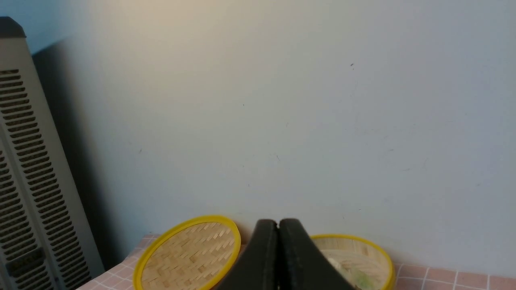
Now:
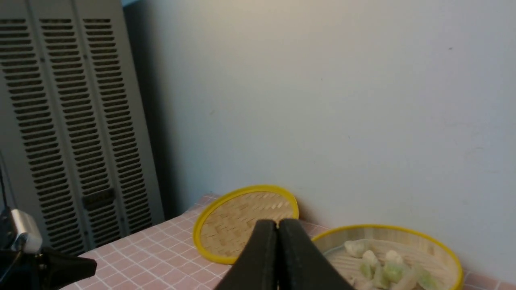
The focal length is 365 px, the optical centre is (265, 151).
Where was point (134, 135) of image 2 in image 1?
[58, 187]
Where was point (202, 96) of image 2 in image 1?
[128, 136]
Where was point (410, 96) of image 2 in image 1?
[323, 111]
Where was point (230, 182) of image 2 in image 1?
[169, 219]
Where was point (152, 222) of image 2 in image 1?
[91, 276]
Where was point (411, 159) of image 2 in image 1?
[334, 169]
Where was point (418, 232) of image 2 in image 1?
[351, 236]
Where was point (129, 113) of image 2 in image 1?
[50, 165]
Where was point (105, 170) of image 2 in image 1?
[29, 229]
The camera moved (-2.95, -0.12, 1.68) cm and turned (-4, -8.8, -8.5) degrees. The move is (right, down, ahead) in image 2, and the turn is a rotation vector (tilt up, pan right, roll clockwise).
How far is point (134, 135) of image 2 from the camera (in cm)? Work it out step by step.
Same point in image 1: (58, 187)
Lens distortion: small
With the camera's turn undone = (58, 187) rotated by (4, 8.8, 8.5) degrees = (126, 135)
Parallax in x = 126 - 134 = -8 px, too small to triangulate
Depth by eye ≈ 120.9 cm
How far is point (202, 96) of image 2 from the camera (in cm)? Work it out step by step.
Same point in image 1: (128, 136)
Lens distortion: small
With the camera's turn undone = (128, 136) rotated by (4, 8.8, 8.5) degrees = (193, 96)
Parallax in x = 193 - 202 = -9 px, too small to triangulate
Depth by eye ≈ 110.7 cm
